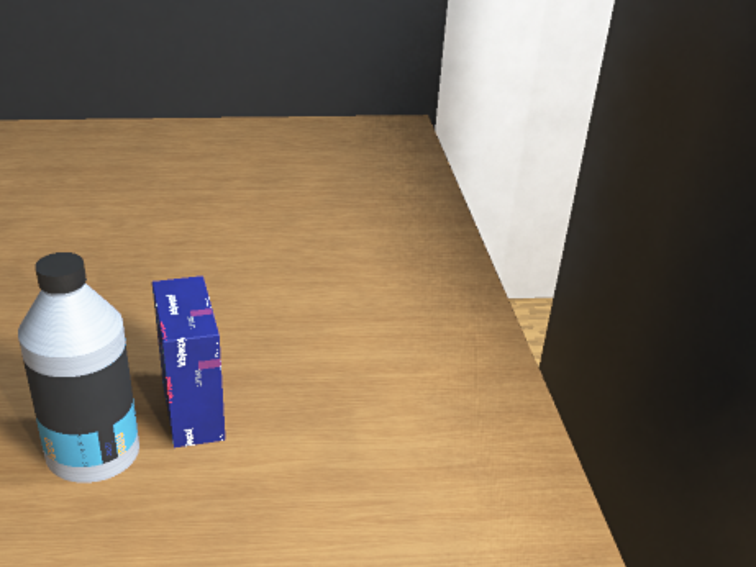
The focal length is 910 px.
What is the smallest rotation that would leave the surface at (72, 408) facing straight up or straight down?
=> Around 90°.
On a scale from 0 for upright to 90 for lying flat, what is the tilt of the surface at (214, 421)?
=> Around 0°.
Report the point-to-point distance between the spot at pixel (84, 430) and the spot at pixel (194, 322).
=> Around 104 millimeters.
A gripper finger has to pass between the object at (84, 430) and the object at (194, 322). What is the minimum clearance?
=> Around 24 millimeters.
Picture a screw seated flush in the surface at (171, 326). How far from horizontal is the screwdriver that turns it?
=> Around 89°.
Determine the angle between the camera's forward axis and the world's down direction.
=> Around 58°.
